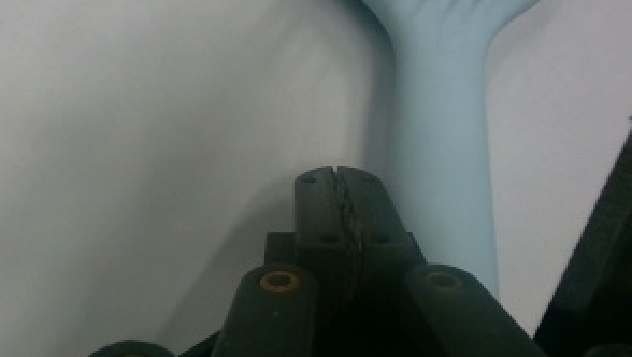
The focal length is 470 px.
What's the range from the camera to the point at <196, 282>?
Approximately 11.1cm.
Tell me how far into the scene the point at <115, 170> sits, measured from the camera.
Approximately 11.4cm.
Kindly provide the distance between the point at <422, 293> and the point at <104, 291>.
Approximately 7.7cm.
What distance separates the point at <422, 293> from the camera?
Approximately 6.9cm.
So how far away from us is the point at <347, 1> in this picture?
Approximately 13.1cm.
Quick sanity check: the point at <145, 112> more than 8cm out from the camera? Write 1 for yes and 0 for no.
1
